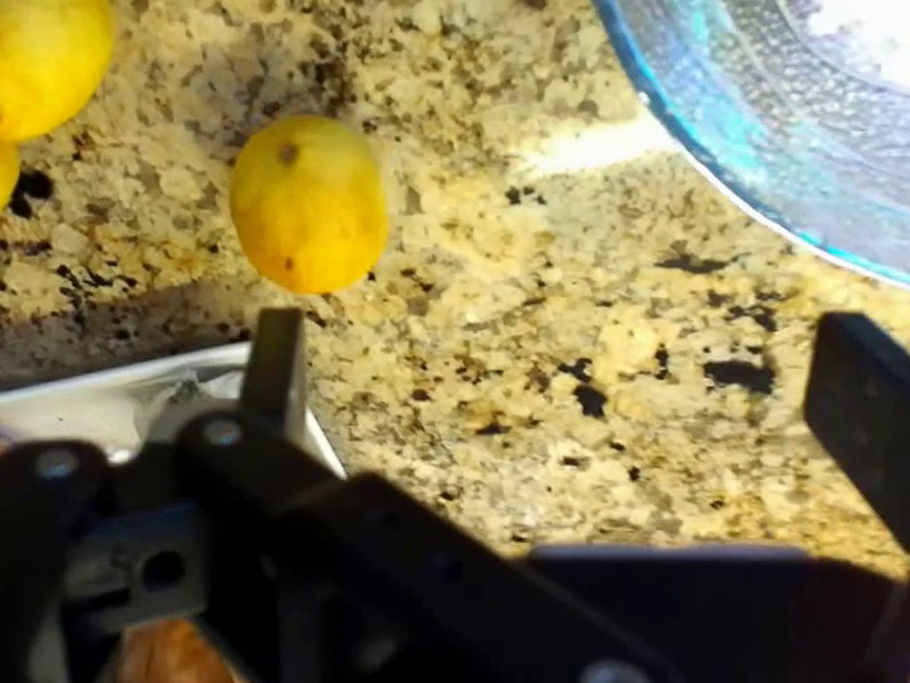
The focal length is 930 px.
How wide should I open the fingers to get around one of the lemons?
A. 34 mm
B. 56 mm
B
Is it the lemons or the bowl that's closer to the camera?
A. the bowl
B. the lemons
A
